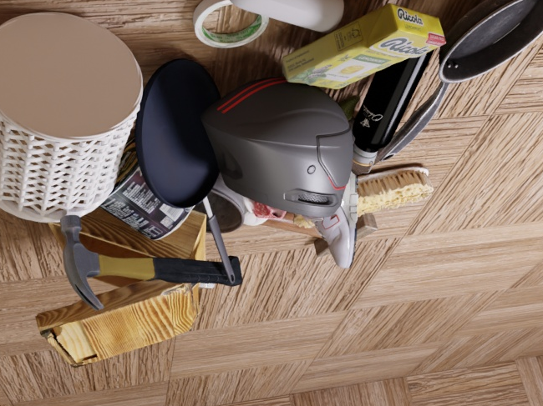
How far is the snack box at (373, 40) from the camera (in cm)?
98.0
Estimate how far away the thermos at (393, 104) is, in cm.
109.9
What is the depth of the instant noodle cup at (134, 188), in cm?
109.6
